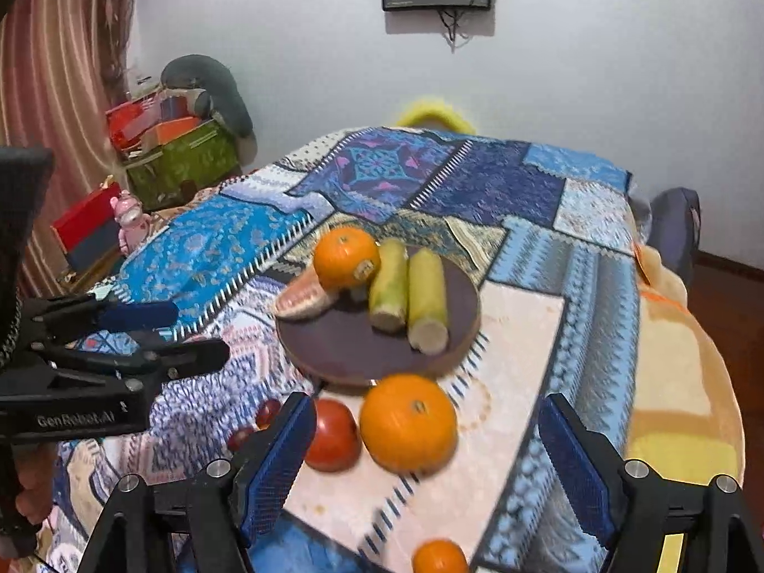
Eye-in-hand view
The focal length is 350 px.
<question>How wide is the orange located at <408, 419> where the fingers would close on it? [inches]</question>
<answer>2.5 in, roughly.</answer>
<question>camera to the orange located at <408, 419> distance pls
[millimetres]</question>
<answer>206 mm or so.</answer>
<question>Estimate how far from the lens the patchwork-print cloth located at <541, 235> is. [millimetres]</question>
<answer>That's 437 mm.</answer>
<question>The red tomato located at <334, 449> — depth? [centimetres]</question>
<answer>Around 20.7 cm.</answer>
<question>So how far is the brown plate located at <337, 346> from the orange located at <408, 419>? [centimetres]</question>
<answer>About 11.9 cm apart.</answer>
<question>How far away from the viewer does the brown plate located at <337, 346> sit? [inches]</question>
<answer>11.7 in from the camera.</answer>
